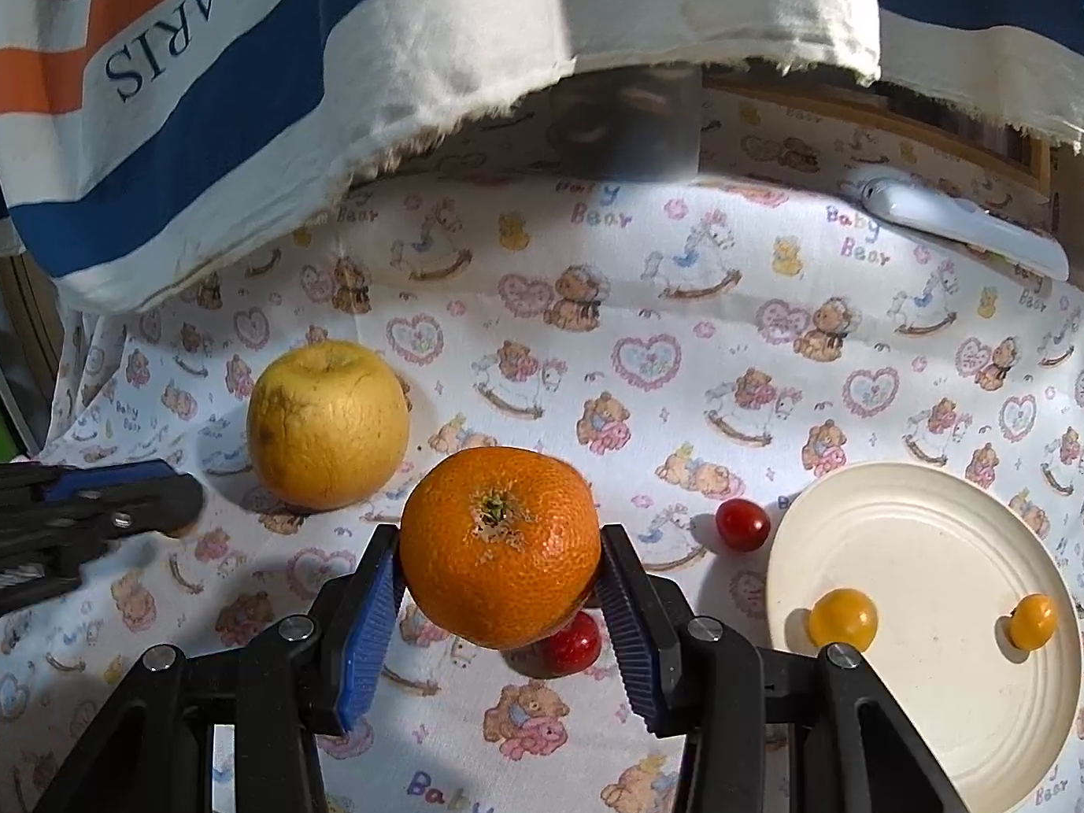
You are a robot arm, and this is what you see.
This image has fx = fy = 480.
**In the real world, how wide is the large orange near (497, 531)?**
Around 0.046 m.

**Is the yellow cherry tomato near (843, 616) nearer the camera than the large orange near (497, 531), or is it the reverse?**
The large orange.

